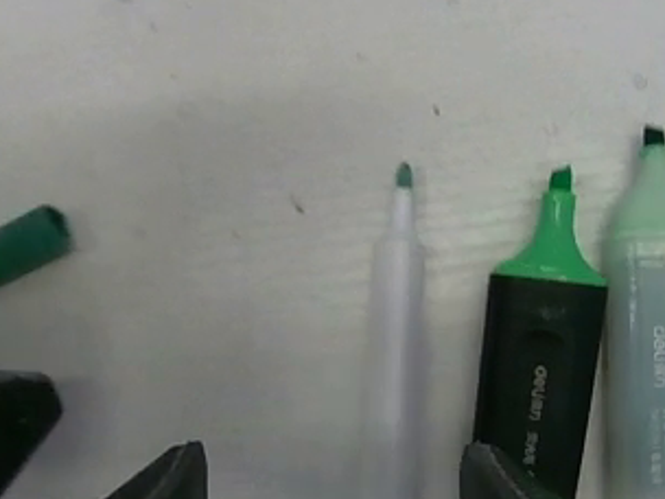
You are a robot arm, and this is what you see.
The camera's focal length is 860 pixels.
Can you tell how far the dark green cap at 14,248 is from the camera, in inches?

8.9 in

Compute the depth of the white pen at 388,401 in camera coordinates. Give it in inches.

8.4 in

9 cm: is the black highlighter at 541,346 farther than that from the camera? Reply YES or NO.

YES

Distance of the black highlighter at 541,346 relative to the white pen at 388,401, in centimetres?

4.2 cm

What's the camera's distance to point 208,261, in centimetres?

22.6 cm

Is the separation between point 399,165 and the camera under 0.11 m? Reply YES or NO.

NO

